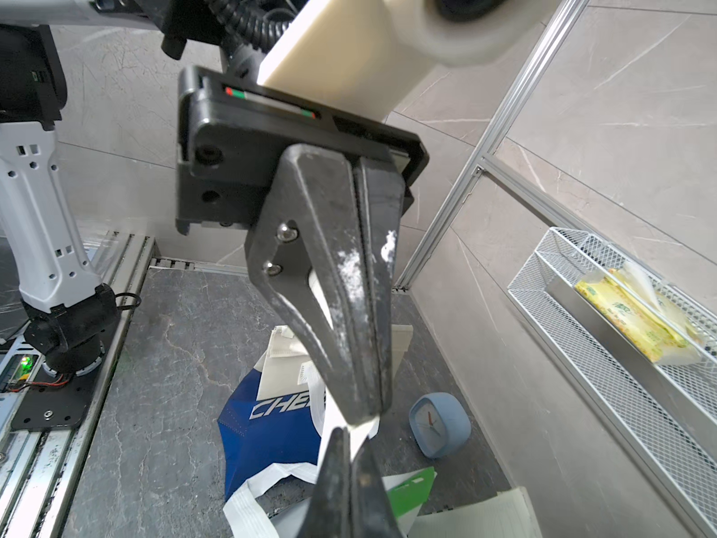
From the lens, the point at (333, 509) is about 6.2 cm away.
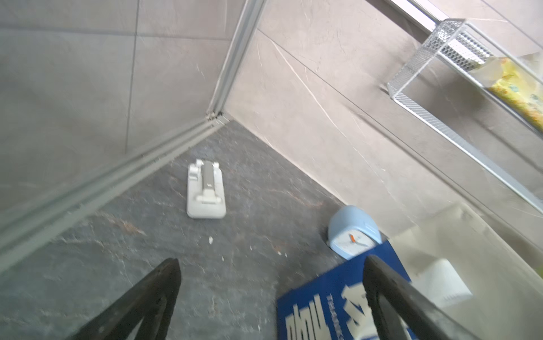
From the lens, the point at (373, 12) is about 40.0 cm away.
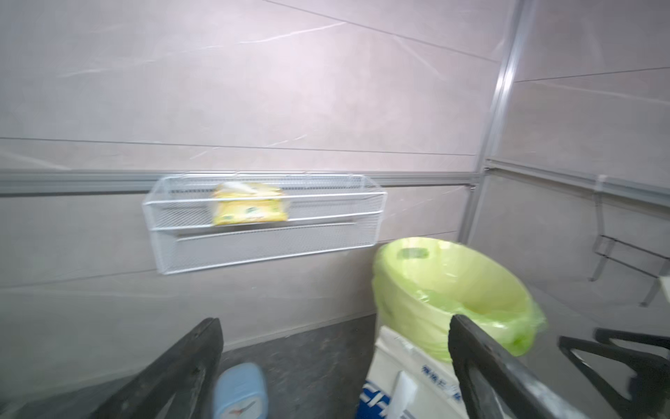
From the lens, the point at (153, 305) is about 53.7 cm away.
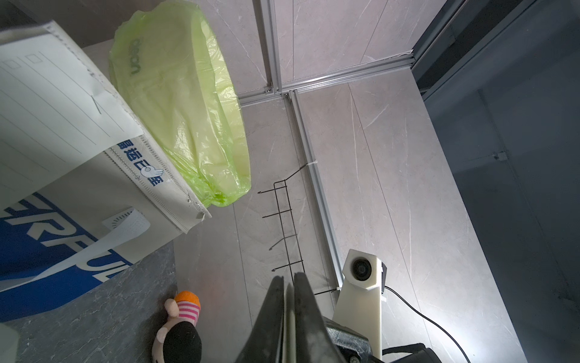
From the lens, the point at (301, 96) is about 77.8 cm away.
